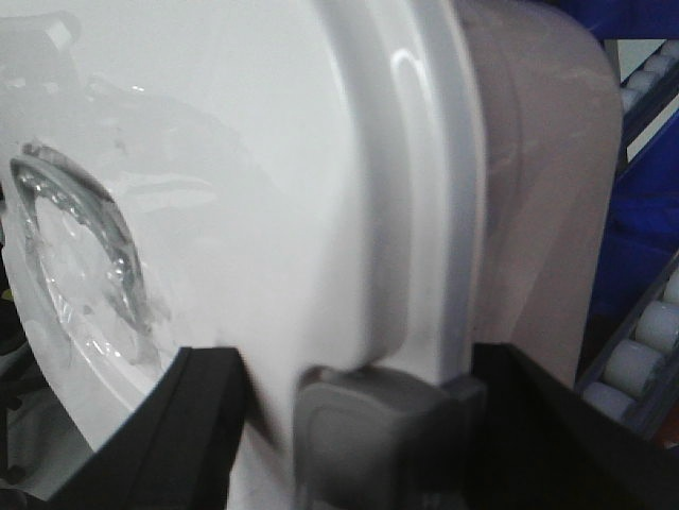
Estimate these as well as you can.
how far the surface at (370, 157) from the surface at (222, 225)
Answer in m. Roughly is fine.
About 0.04 m.
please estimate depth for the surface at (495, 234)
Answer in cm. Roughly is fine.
About 13 cm.
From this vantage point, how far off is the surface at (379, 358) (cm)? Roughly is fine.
About 9 cm.
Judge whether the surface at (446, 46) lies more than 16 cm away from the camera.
No.
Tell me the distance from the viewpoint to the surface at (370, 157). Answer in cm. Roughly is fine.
About 8 cm.
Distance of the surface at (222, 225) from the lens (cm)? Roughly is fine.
About 11 cm.
